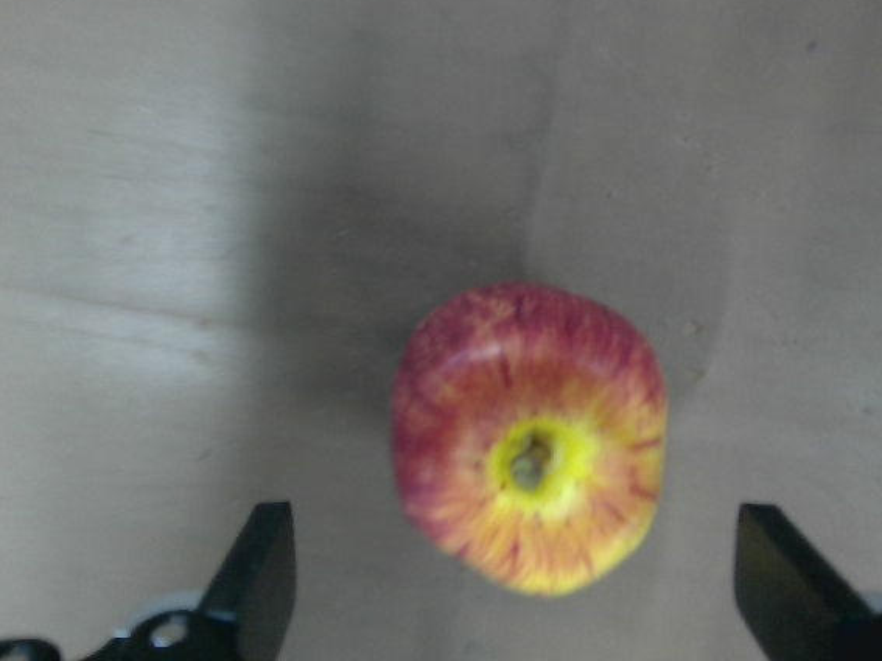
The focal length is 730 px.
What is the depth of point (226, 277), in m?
0.249
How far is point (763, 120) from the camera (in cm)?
22.6
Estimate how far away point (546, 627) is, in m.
0.280
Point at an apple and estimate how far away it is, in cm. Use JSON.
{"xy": [531, 395], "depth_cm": 18.6}
